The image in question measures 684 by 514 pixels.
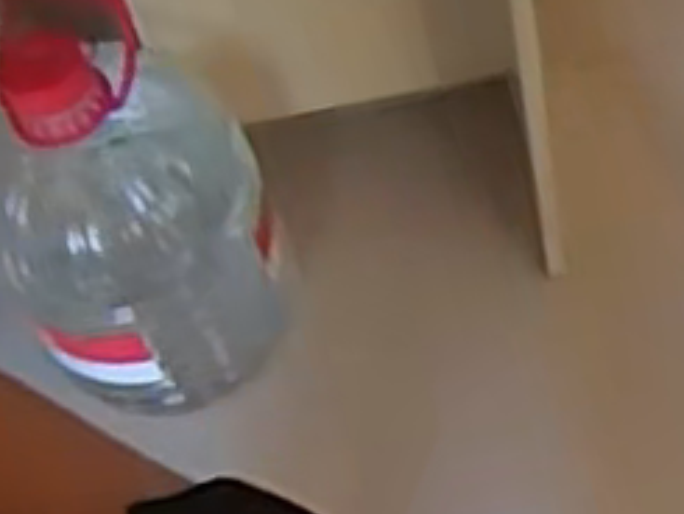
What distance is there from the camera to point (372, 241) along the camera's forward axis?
1641 millimetres

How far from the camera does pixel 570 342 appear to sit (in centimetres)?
157.1

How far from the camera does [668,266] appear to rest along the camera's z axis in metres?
1.568

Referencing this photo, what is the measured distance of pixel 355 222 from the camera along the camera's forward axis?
165.3 cm

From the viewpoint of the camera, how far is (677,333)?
1.551 metres

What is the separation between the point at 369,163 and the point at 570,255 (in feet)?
0.735

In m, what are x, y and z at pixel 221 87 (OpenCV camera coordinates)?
(-0.108, -0.154, 1.556)

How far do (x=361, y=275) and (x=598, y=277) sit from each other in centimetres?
22.7

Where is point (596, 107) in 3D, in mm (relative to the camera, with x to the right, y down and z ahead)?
(309, -182, 2039)

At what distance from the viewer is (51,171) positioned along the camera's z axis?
5.059ft

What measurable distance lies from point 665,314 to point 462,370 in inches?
7.76

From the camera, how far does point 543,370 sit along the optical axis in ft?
5.158

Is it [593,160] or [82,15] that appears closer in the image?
[82,15]

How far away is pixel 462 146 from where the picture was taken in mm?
1656

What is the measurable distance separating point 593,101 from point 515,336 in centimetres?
55.4

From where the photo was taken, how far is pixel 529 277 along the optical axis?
1.604 metres

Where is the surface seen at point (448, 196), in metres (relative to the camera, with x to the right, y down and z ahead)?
(0.103, -0.058, 1.649)

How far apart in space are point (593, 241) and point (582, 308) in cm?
6.8

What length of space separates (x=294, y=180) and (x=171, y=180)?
16.3cm
